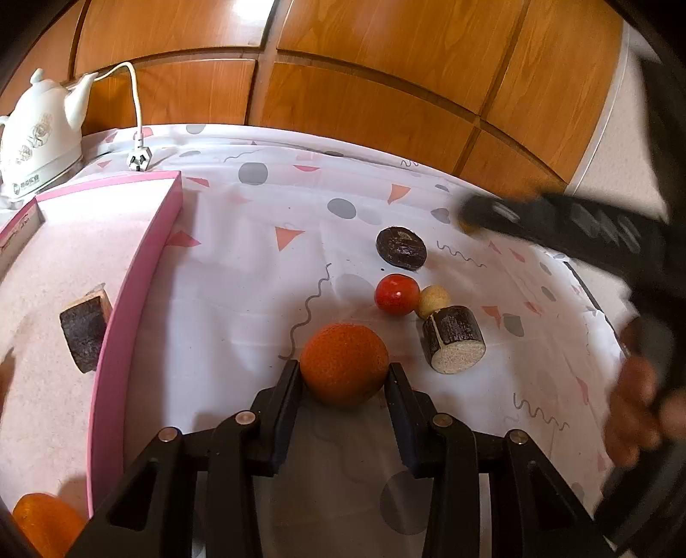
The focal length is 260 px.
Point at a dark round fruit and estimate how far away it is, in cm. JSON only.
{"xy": [401, 248], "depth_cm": 20.4}
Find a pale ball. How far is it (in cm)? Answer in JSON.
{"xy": [433, 300], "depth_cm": 16.6}
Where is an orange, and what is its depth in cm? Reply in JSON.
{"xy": [343, 365], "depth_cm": 10.3}
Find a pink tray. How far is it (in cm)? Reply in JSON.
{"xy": [142, 266], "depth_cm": 10.6}
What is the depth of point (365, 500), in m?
0.085
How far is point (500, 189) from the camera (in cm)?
46.7
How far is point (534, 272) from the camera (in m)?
0.320
